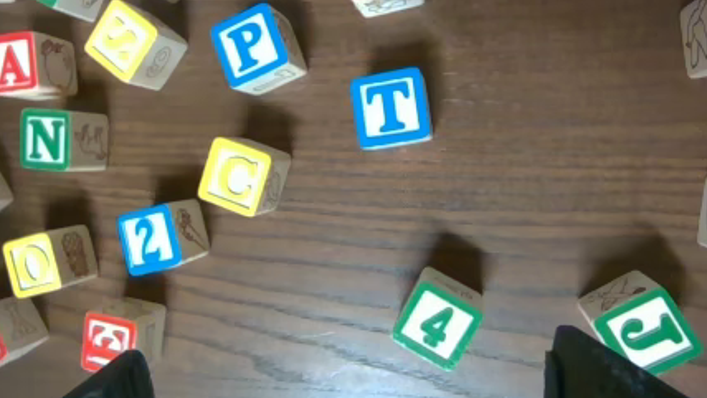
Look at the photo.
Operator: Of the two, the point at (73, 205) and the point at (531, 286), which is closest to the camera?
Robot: point at (531, 286)
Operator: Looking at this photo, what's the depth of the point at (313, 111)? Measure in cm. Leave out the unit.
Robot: 26.2
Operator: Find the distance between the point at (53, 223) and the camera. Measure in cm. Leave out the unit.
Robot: 29.7
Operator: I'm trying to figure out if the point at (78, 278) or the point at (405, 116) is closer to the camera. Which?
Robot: point at (405, 116)
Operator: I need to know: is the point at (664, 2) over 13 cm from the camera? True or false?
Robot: true
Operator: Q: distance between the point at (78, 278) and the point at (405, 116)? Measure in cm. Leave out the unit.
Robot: 19.0
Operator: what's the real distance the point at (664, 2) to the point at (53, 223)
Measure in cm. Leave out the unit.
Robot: 32.4
